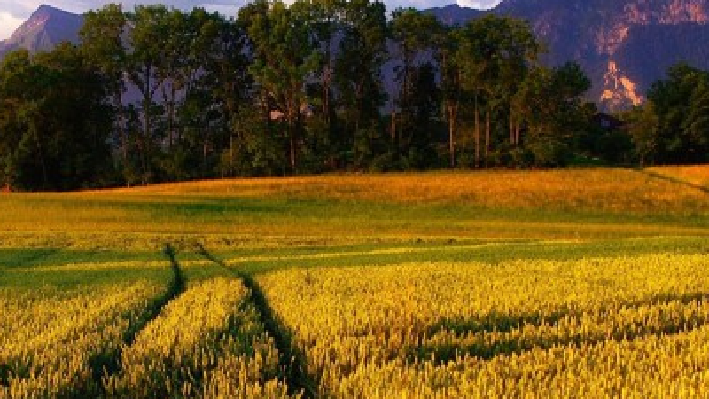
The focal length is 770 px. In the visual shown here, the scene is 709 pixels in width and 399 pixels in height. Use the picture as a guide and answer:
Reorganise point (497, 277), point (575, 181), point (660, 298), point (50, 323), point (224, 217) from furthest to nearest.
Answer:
point (575, 181) > point (224, 217) > point (497, 277) > point (660, 298) > point (50, 323)

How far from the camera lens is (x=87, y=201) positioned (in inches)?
2074

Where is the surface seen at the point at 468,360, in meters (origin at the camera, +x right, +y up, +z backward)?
(0.98, -1.44, -6.94)

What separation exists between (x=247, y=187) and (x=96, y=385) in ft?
176

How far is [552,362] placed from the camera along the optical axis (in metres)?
6.50

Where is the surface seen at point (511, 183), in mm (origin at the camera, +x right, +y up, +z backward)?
(11645, 1032, -61950)

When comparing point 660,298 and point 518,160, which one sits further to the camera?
point 518,160

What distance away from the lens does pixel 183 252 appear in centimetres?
2860

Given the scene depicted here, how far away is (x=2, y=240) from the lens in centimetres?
3326

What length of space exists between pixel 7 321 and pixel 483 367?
672 cm

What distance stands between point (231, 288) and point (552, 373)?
9.29 m

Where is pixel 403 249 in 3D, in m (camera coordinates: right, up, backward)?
(1.56, -1.76, -27.03)

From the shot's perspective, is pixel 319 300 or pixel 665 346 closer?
pixel 665 346

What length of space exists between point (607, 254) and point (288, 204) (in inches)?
1350

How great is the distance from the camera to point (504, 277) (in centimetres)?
1474

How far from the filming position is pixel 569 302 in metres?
10.9

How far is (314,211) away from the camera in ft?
166

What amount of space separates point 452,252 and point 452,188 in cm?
3670

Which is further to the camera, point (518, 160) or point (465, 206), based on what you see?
point (518, 160)

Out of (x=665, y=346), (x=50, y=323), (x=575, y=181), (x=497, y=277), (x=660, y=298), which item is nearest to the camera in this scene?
(x=665, y=346)

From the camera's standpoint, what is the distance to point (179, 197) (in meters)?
53.0

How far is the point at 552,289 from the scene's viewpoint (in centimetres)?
1249

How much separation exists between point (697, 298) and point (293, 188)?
1871 inches
